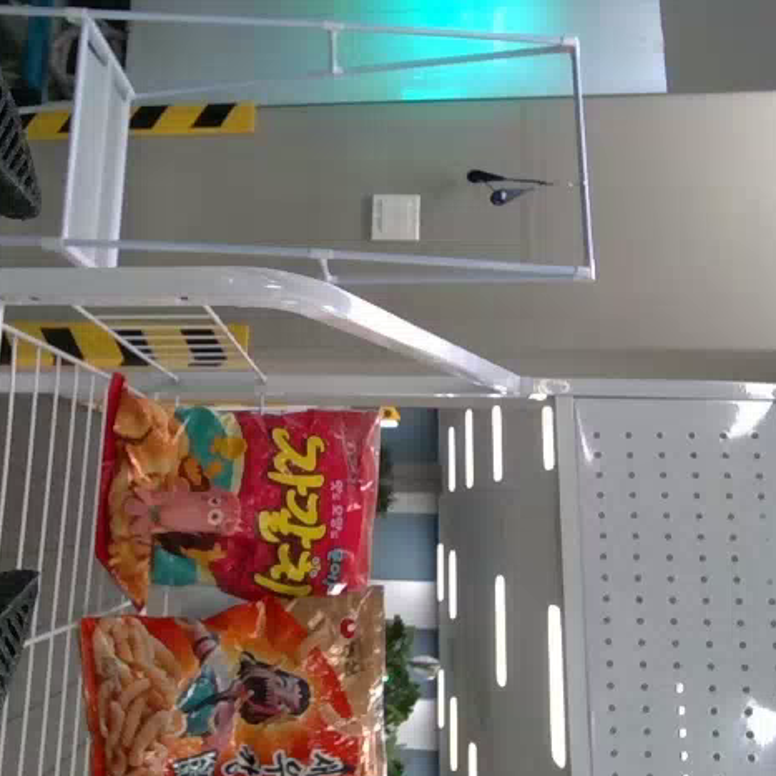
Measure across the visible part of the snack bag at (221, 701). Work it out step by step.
Physical size ≈ 20.7 cm
Edge pixels: (87, 714), (383, 686)
Size in the image = √((383 − 87)² + (714 − 686)²) = 297 px
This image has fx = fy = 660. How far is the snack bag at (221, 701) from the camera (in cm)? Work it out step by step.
Depth = focal length × physical size / size in the image = 660 × 20.7 / 297 = 46.0 cm
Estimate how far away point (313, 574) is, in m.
0.472
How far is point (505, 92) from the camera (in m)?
1.680
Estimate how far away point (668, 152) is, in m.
1.603
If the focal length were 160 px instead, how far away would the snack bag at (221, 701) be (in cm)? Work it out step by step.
Depth = focal length × physical size / size in the image = 160 × 20.7 / 297 = 11.2 cm
